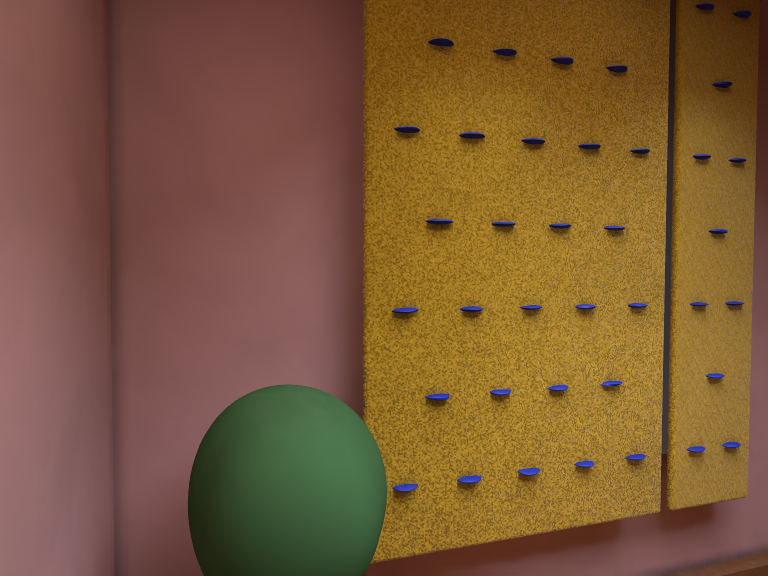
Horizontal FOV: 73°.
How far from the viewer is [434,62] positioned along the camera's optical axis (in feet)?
4.980

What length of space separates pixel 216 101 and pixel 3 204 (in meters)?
0.880

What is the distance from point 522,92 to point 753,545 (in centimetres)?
213.7

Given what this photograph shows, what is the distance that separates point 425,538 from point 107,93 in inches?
61.42

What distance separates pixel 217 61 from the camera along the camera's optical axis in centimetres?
148.6

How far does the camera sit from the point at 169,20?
1.444 m

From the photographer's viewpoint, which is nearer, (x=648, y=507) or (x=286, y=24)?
(x=286, y=24)

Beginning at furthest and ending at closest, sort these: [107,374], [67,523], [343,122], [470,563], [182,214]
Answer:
[470,563] → [343,122] → [182,214] → [107,374] → [67,523]

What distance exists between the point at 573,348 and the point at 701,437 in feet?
2.167

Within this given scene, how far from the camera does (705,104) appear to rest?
72.29 inches

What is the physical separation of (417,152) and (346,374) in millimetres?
715

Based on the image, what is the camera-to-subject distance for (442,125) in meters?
1.532

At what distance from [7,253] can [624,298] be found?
5.570ft

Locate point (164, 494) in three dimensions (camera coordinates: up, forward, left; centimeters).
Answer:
(-59.2, 147.7, 62.9)

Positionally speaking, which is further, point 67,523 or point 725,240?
point 725,240

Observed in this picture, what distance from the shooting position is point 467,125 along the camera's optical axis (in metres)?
1.556

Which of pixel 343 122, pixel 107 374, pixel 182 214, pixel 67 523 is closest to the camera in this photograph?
pixel 67 523

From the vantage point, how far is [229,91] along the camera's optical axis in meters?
1.498

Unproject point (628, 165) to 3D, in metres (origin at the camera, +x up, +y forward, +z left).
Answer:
(0.414, 1.742, -0.827)

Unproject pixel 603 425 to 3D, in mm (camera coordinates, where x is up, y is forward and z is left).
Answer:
(-465, 1743, -742)

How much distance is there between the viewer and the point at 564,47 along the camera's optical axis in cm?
165.2

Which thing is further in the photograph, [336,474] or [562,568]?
[562,568]

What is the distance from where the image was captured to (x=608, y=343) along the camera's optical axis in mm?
1739
